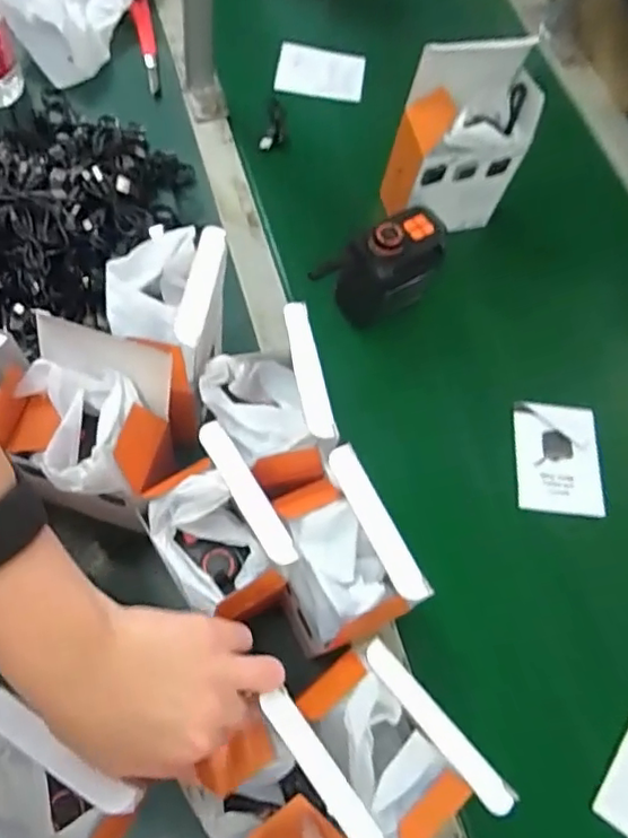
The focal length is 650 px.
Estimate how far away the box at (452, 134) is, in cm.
60.6
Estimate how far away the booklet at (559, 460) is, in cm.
57.6
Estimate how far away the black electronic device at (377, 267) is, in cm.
58.6
